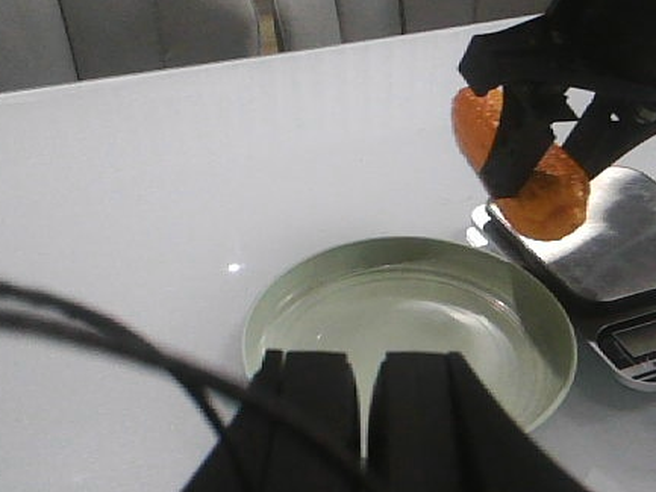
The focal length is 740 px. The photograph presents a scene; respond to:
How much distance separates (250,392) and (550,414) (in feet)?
1.058

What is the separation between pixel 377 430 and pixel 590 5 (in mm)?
265

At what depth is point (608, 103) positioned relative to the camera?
14.11 inches

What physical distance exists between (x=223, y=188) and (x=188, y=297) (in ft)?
0.508

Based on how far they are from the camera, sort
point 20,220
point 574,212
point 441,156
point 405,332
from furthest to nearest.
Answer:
point 441,156 > point 20,220 > point 405,332 > point 574,212

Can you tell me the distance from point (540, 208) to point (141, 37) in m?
0.879

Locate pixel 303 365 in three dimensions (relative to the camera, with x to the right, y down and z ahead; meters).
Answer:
(-0.003, 0.017, 0.108)

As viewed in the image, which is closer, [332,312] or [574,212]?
[574,212]

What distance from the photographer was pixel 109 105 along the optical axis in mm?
818

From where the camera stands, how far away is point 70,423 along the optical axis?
44.1cm

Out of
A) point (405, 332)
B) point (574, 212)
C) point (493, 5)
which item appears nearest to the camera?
point (574, 212)

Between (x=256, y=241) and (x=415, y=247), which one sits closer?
(x=415, y=247)

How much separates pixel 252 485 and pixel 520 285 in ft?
1.386

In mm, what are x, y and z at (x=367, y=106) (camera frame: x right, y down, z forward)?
(42, -148, 786)

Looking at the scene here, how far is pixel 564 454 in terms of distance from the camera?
1.314 feet

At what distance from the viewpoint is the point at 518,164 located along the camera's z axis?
1.195ft

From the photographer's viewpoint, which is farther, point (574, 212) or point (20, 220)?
point (20, 220)

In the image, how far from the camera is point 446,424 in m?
0.095

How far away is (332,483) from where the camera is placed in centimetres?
8.3

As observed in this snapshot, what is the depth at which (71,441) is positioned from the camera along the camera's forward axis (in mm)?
429

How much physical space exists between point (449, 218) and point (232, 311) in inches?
7.69

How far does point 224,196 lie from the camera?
25.43 inches

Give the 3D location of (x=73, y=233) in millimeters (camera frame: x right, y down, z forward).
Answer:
(-203, -10, 608)
